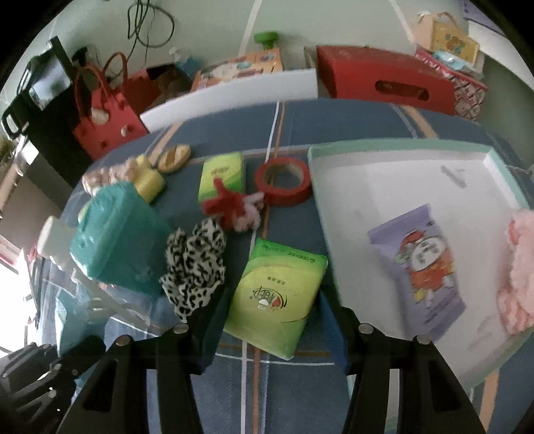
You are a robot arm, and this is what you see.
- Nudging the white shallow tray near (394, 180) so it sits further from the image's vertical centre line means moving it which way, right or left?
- Right
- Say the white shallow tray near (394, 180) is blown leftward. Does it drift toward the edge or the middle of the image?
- The middle
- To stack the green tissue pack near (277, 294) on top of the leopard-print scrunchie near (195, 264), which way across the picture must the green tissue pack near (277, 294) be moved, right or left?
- Left
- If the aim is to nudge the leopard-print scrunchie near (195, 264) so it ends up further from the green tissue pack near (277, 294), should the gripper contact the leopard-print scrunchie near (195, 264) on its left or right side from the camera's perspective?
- Right
